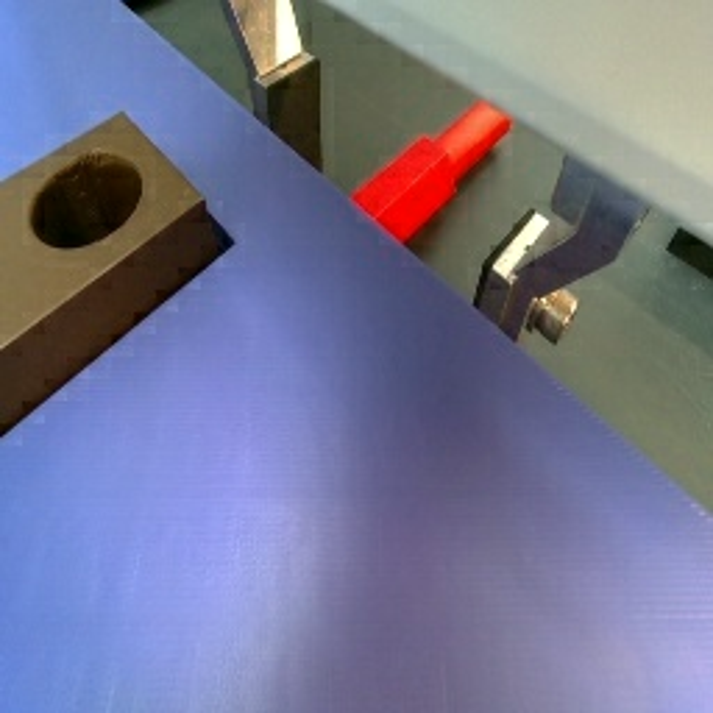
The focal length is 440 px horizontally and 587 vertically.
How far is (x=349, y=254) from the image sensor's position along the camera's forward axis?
0.278 ft

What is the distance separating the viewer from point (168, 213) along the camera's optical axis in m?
0.076

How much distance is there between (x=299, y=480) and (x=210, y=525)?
13 millimetres

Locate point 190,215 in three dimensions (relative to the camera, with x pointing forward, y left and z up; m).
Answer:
(0.077, 0.028, 0.019)

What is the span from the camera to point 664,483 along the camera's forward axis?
64mm

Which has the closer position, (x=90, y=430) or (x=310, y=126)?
(x=90, y=430)

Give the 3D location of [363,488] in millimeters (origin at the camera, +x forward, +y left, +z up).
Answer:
(64, -2, -14)

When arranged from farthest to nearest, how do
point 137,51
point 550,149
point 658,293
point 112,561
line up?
point 550,149
point 658,293
point 137,51
point 112,561

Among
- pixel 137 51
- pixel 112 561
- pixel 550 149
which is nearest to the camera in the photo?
pixel 112 561

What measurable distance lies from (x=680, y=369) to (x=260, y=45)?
0.148 m

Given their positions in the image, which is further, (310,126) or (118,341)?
(310,126)

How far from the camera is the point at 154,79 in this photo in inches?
4.43

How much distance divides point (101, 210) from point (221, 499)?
55mm

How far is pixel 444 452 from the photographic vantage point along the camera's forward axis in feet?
0.218

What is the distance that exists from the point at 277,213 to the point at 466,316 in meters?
0.041

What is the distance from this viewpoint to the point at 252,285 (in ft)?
0.266

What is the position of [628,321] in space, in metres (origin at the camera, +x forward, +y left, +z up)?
(0.147, -0.095, 0.010)

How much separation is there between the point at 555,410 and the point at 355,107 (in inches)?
6.57

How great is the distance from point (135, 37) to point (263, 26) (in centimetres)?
3.9

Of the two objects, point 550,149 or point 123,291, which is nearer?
point 123,291

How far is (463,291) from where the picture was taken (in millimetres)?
153

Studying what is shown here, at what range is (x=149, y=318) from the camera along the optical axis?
77 millimetres

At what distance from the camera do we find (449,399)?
7.1 centimetres
